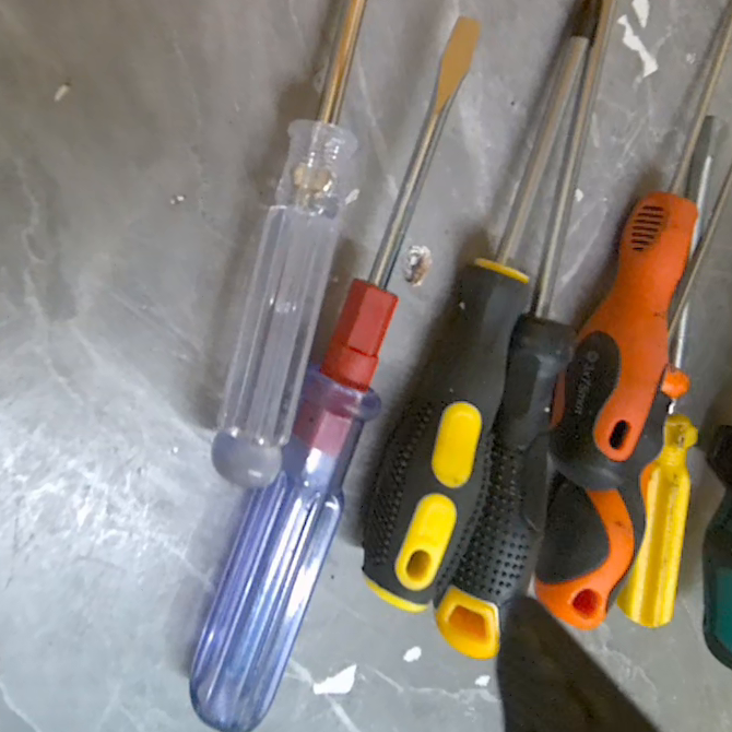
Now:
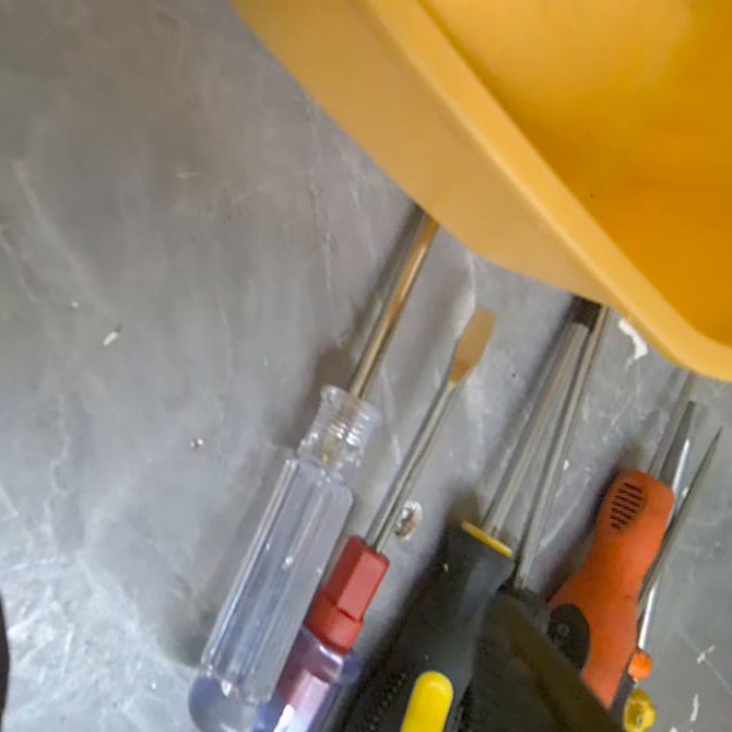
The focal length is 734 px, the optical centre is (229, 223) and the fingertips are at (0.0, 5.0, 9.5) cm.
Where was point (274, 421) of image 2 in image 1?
[253, 167]
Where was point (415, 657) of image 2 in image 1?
[440, 392]
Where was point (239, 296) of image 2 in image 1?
[196, 36]
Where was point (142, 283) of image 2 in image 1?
[85, 28]
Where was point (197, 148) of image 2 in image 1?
out of view
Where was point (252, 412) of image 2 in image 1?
[231, 162]
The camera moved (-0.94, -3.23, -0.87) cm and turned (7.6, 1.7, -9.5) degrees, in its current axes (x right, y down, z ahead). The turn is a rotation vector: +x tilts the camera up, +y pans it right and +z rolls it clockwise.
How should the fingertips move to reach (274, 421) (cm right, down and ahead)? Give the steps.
In image 1: (253, 167)
Lens distortion: small, but non-square pixels can throw off triangulation
Depth by eye ≈ 17.4 cm
Right of the camera ≈ 1.1 cm
Down from the camera ≈ 4.4 cm
Offset = (right, down, depth) − fingertips = (1.1, 4.4, 17.4) − (0.0, 5.0, 9.5) = (1.1, -0.6, 7.9) cm
Between the fingers? no
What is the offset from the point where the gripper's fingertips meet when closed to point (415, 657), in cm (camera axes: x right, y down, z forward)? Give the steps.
In image 1: (440, 392)
Lens distortion: small, but non-square pixels can throw off triangulation
Depth by eye ≈ 19.0 cm
Right of the camera ≈ 4.8 cm
Down from the camera ≈ 10.5 cm
Offset = (right, down, depth) − fingertips = (4.8, 10.5, 19.0) − (0.0, 5.0, 9.5) = (4.8, 5.5, 9.5) cm
Between the fingers? no
